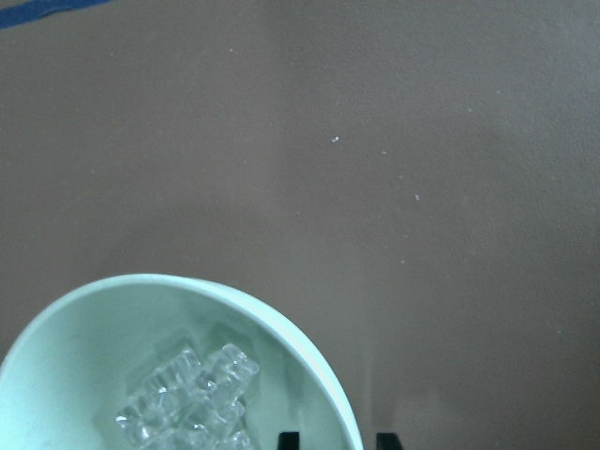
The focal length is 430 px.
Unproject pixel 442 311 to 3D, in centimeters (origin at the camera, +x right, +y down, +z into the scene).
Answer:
(5.5, 3.4, 16.8)

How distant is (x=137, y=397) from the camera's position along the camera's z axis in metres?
0.181

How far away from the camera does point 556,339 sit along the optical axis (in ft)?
0.521

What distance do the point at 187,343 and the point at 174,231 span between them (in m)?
0.050

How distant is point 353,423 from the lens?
0.174 m

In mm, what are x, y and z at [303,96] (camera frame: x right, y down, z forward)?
(1, -53, 180)

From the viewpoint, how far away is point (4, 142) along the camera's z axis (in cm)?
21.7

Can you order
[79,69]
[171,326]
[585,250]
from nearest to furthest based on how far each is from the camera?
[585,250], [171,326], [79,69]

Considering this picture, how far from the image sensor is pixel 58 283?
0.692 feet

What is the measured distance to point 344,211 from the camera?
177 millimetres

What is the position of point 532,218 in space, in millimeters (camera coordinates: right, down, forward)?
(86, -2, 160)

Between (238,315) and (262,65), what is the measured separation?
0.346 ft

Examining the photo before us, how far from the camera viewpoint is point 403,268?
0.563ft

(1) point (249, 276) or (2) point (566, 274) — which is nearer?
(2) point (566, 274)

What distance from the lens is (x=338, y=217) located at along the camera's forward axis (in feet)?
0.582

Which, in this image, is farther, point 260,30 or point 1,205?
point 1,205

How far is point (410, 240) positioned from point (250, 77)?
0.096 m

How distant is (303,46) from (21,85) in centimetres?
14.4

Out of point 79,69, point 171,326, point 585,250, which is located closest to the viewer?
point 585,250

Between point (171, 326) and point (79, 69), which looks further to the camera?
point (79, 69)

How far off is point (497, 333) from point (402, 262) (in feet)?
0.143

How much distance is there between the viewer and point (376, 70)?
17.3 centimetres

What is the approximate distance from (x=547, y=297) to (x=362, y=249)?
7.0cm
